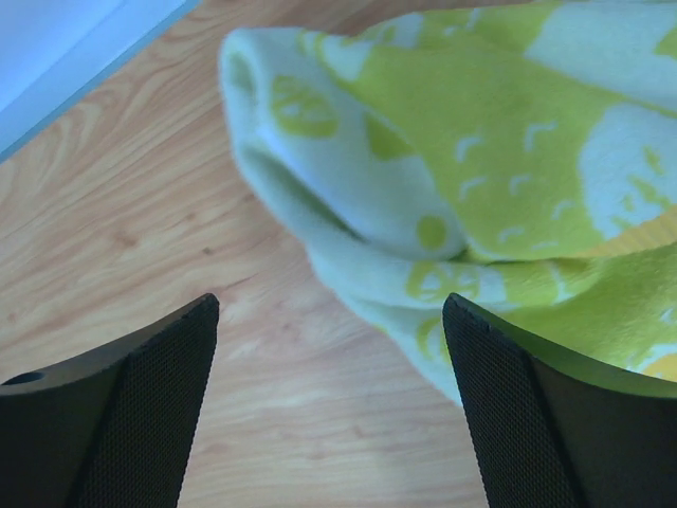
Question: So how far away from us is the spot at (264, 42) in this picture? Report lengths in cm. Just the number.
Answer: 15.8

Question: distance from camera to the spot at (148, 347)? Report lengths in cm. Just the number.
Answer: 9.6

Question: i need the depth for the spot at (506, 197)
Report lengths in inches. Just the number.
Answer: 5.7

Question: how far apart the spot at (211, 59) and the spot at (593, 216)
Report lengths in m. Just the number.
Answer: 0.200

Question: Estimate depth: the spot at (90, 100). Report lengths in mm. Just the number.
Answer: 252

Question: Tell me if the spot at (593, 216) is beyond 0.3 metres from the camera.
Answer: No

